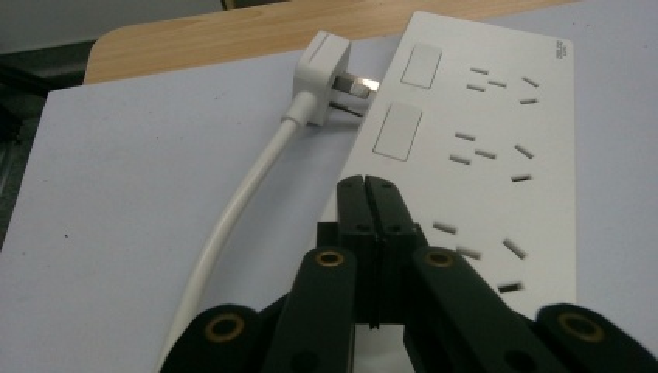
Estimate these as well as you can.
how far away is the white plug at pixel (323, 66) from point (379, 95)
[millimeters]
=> 28 mm.
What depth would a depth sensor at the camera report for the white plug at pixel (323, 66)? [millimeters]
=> 151 mm.
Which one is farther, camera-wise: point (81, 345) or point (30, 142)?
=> Point (30, 142).
